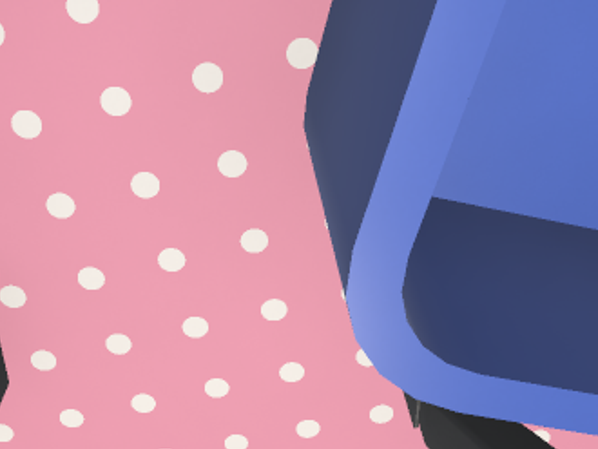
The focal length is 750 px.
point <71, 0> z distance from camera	14 centimetres
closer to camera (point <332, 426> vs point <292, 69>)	Point <292, 69>
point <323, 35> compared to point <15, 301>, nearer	Point <323, 35>
